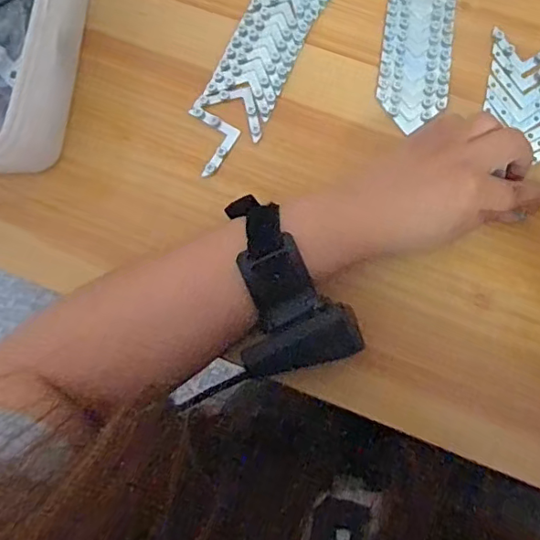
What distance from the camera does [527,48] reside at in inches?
13.81

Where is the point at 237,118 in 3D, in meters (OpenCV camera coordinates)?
(-0.023, -0.116, 0.379)

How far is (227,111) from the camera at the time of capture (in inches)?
14.99

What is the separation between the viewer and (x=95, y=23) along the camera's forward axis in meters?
0.401

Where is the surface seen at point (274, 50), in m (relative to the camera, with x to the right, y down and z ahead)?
(0.004, -0.170, 0.376)

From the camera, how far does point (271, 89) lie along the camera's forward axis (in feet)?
1.234

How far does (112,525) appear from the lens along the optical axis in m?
0.341

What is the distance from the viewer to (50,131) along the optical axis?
365mm

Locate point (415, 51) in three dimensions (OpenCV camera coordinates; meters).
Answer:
(0.112, -0.167, 0.363)

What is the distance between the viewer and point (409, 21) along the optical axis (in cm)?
36.4

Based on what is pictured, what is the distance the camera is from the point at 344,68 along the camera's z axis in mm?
370

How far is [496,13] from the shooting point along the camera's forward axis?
35.5 centimetres
